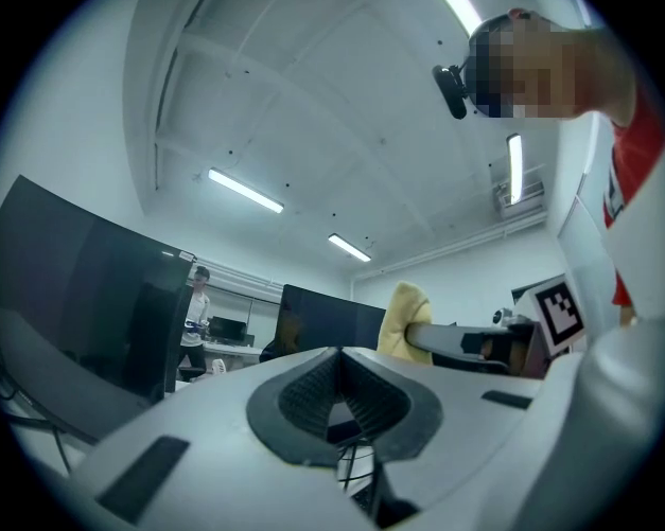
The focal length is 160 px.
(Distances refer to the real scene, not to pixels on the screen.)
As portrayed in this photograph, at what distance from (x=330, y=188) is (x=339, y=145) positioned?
31.01 inches

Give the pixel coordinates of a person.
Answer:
[194,323]

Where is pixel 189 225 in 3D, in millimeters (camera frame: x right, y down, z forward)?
(-2888, -813, 2563)

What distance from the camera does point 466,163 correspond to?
1850 millimetres

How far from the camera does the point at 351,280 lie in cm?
489.5

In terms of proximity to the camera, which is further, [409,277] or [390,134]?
[409,277]

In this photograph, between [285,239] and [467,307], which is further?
[285,239]

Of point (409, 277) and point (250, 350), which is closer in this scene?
point (250, 350)

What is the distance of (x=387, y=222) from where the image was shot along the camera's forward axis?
10.814 feet

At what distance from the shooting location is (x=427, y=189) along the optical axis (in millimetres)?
2419

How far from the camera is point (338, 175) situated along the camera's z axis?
2.44 metres

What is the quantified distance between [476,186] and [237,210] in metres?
4.70

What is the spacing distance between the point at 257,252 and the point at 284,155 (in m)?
2.12

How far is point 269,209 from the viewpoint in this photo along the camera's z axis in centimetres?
306.8

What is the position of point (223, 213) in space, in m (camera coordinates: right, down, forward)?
(-2.368, -1.126, 3.006)

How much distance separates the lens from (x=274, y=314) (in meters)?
3.59

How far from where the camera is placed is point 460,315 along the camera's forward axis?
8.307 ft

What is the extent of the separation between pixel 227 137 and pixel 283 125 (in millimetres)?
929
